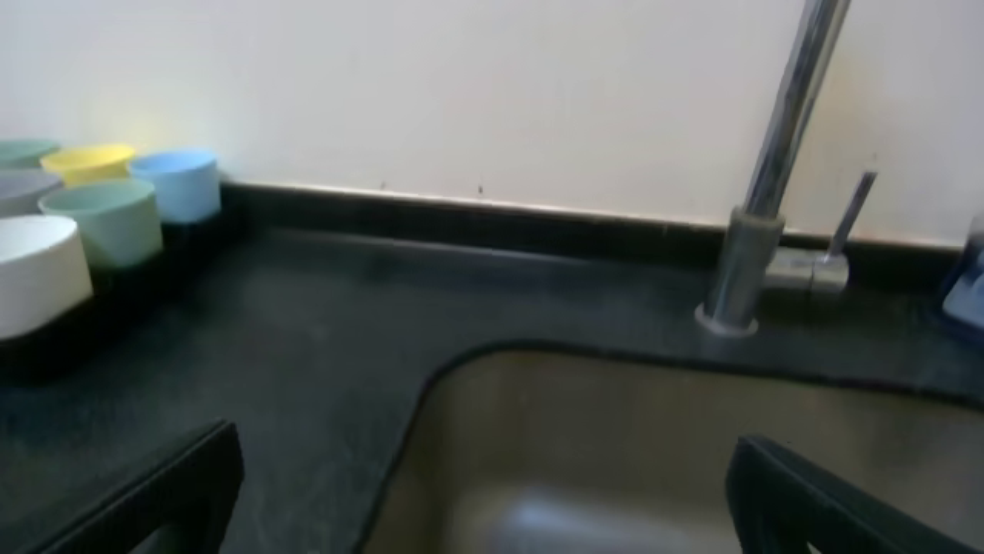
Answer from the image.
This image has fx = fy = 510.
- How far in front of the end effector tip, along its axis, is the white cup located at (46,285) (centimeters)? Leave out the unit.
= 20.8
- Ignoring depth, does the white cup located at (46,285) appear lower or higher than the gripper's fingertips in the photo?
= higher
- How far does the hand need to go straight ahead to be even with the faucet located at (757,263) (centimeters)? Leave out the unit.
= 28.0
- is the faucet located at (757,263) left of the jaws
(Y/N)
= N
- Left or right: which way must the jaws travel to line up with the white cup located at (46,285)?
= left
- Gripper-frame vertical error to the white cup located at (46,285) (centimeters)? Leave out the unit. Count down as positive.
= 7.8
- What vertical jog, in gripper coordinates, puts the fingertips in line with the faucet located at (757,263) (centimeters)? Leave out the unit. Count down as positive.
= 9.4
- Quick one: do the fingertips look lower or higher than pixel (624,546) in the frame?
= higher
